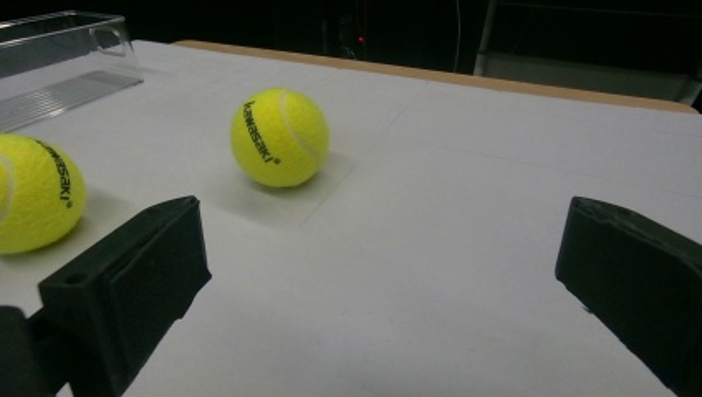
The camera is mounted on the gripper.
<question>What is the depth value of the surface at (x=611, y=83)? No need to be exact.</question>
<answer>1356 mm.</answer>
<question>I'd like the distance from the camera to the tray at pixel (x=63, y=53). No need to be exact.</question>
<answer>354 mm.</answer>
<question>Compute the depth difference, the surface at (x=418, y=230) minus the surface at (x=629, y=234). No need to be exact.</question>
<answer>152 mm.</answer>
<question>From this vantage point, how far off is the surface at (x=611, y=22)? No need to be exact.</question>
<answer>1262 mm.</answer>
